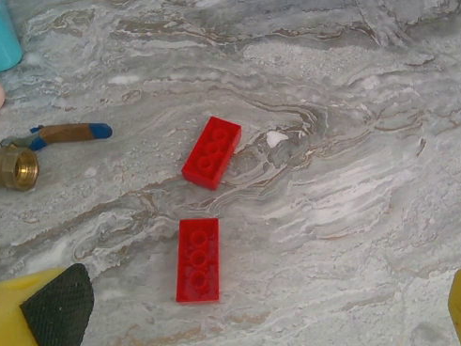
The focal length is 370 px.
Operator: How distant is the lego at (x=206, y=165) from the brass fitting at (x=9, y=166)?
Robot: In the real scene, the brass fitting at (x=9, y=166) and the lego at (x=206, y=165) are separated by 6.5 inches, point to point.
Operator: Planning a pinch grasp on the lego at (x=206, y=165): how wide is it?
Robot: A gripper closing on the lego at (x=206, y=165) needs an opening of about 1.3 inches.
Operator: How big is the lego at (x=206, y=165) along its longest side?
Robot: The length of the lego at (x=206, y=165) is about 2.6 inches.
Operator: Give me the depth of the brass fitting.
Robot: The brass fitting sits 12.2 inches from the camera.
